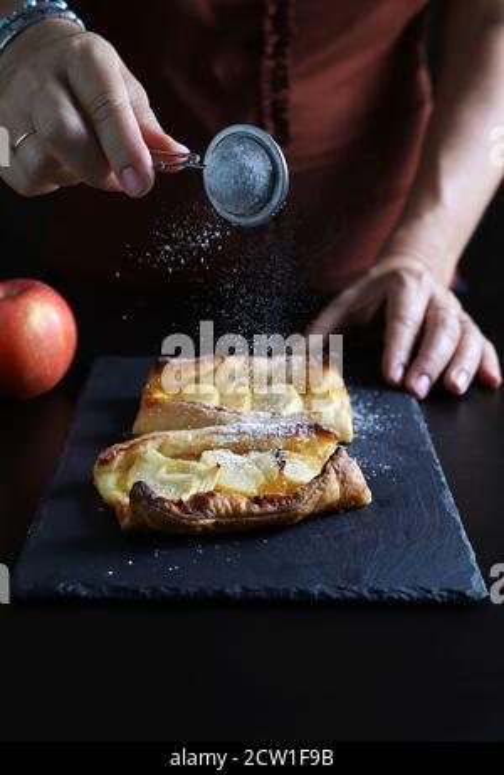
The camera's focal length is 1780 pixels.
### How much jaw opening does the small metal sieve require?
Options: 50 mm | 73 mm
50 mm

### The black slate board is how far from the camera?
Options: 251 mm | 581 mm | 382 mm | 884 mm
884 mm

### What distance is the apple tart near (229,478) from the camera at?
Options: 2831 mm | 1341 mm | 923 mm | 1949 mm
923 mm

